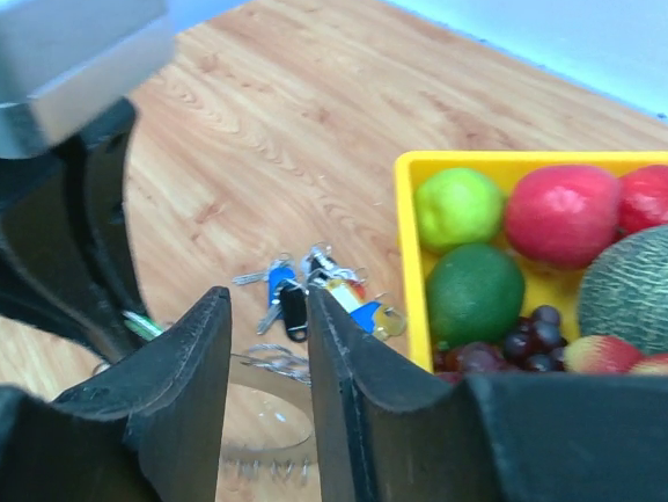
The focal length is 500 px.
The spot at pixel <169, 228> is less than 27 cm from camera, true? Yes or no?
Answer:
No.
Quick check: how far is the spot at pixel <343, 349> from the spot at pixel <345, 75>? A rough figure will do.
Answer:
0.56 m.
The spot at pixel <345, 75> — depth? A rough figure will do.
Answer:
0.61 m.
